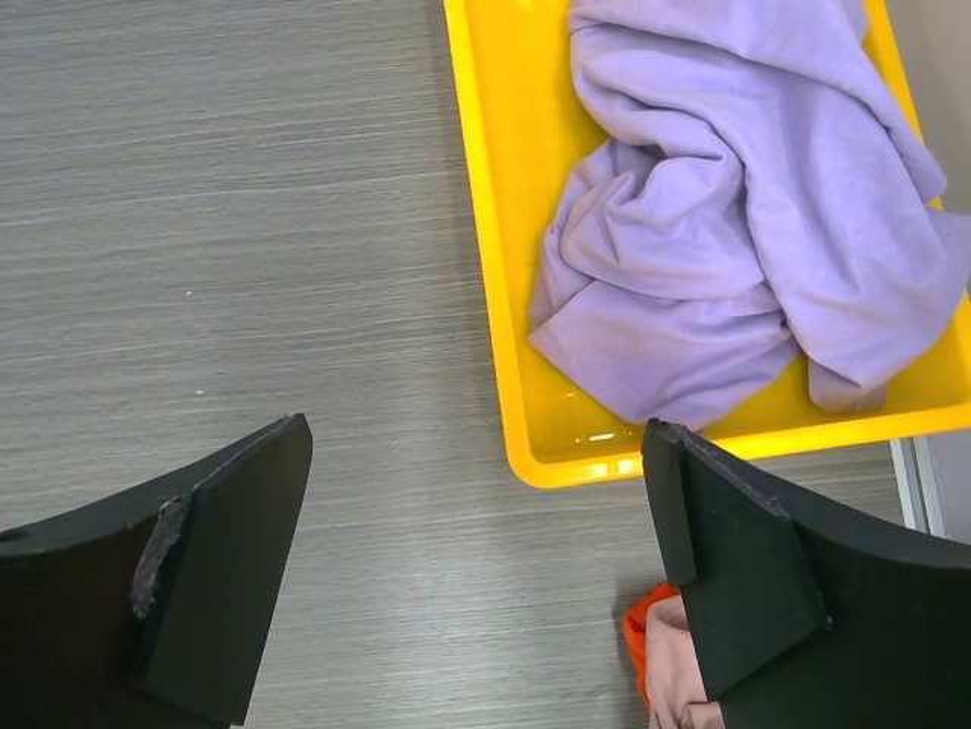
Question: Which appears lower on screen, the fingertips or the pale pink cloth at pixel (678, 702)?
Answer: The pale pink cloth at pixel (678, 702).

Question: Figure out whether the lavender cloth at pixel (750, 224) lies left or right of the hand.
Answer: Right.

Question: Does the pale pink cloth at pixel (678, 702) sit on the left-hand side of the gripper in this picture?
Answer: Nope.

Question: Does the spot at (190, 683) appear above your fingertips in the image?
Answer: Nope.

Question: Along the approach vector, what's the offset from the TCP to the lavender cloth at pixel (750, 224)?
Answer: 16.9 cm.

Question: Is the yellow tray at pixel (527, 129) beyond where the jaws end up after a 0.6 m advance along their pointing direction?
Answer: Nope.

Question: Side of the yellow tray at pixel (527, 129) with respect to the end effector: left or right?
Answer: Right.

